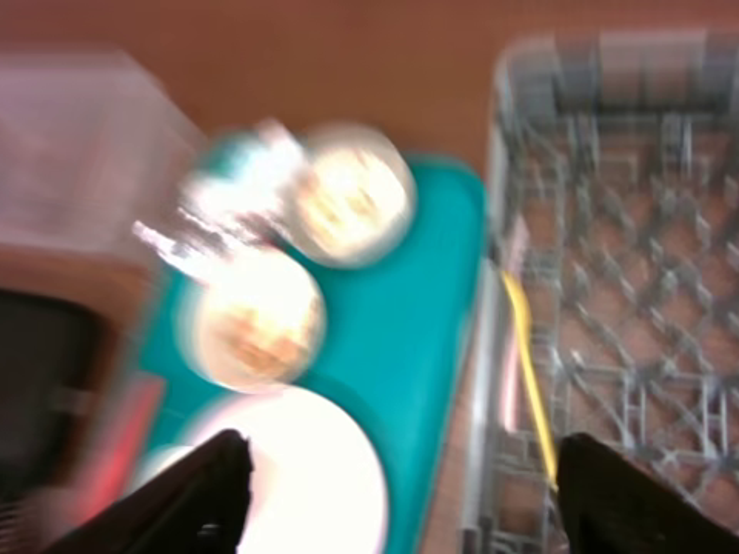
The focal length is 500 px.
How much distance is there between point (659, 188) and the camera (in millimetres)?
378

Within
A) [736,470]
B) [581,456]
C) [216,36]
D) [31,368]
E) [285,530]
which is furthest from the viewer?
[216,36]

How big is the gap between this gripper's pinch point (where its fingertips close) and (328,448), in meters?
0.336

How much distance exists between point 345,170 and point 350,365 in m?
0.176

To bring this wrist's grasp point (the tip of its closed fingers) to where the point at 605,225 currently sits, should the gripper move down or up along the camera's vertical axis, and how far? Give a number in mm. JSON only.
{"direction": "up", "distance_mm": 75}

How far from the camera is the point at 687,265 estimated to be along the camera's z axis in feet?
1.177

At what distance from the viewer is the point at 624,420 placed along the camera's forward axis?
1.131ft

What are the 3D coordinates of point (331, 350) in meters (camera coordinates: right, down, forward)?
(-0.032, 0.064, 0.440)

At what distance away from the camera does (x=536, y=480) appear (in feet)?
1.162

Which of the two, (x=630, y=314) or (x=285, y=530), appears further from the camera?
(x=285, y=530)

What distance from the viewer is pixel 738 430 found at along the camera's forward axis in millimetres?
324

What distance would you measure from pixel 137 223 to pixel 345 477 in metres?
0.306

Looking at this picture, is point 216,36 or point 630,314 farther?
point 216,36

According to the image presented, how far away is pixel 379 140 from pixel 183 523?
44.3cm

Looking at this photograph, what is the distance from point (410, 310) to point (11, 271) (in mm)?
463

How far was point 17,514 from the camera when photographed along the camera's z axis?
0.485 m

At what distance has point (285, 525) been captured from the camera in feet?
1.338

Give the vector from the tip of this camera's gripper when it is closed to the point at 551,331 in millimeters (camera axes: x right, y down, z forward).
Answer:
(134, 7, 279)

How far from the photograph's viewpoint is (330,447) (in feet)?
1.349

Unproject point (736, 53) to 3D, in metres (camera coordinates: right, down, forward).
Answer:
(0.249, -0.152, 0.318)

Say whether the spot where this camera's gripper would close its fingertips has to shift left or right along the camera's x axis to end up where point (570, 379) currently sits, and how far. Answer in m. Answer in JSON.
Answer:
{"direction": "right", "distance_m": 0.144}

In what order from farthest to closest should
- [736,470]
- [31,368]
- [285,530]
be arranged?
[31,368] → [285,530] → [736,470]

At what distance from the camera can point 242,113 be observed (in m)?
0.548

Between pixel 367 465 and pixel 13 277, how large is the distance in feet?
1.515

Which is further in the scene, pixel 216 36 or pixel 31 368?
pixel 216 36

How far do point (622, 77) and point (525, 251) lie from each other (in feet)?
0.483

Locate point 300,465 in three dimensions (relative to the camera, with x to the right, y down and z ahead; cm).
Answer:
(-5.6, 15.6, 41.7)
